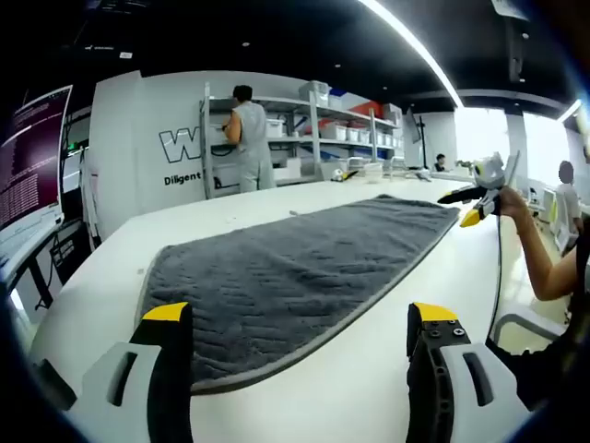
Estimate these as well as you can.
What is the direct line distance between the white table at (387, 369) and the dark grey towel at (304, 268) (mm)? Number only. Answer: 161
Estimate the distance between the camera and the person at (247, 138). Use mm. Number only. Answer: 1811
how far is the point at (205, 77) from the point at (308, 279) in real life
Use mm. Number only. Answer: 3232
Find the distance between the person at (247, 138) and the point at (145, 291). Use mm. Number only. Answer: 1887
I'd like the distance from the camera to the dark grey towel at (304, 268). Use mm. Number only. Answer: 243
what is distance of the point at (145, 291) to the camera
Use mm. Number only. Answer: 197
